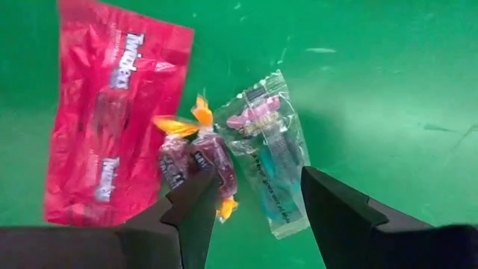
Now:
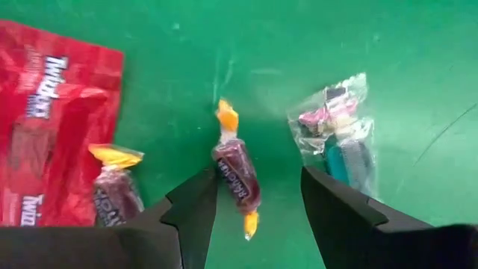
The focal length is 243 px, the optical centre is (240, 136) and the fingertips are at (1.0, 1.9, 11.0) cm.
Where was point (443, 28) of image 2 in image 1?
out of view
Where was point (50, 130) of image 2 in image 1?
[128, 99]
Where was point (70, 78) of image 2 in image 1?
[146, 53]
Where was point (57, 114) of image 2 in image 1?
[135, 85]
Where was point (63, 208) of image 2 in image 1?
[134, 171]
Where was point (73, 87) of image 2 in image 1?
[148, 61]
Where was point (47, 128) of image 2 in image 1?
[126, 98]
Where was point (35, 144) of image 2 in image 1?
[115, 112]
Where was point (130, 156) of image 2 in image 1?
[190, 126]
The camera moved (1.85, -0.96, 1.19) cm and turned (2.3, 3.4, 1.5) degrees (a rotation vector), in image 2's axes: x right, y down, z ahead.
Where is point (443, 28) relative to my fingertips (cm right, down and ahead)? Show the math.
In image 1: out of view, so can't triangulate
Depth by eye ≈ 11.5 cm
Right of the camera = (x − centre x) × depth ÷ focal length = (443 − 240) × 11.5 ÷ 243 = 9.6 cm
Down from the camera = (y − centre y) × depth ÷ focal length = (28 − 136) × 11.5 ÷ 243 = -5.1 cm
Offset = (right, down, depth) − fingertips = (9.6, -5.1, 11.5) − (1.0, 1.9, 11.0) = (8.6, -7.0, 0.5) cm
Would the fingertips close on that exact spot? no
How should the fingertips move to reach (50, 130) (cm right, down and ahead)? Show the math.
In image 1: (128, 99)
Lens distortion: small
Without the rotation = (128, 99) rotated by (-2.3, -3.4, -1.5) degrees = (110, 111)
Shift in x = 110 − 50 = 60 px
Pixels from centre = 110 − 240 = -130 px
Depth = (focal length × move right − pixels from centre × move ahead) ÷ shift = (243 × 1.85 − (-130) × 1.19) ÷ 60 = (449.55 − (-154.7)) ÷ 60 = 604.25 ÷ 60 = 10.1 cm
Right of the camera = (x − centre x) × depth ÷ focal length = (50 − 240) × 10.1 ÷ 243 = -7.9 cm
Down from the camera = (y − centre y) × depth ÷ focal length = (130 − 136) × 10.1 ÷ 243 = -0.2 cm
Offset = (right, down, depth) − fingertips = (-7.9, -0.2, 10.1) − (1.0, 1.9, 11.0) = (-8.9, -2.1, -0.9) cm
Would the fingertips close on that exact spot? no
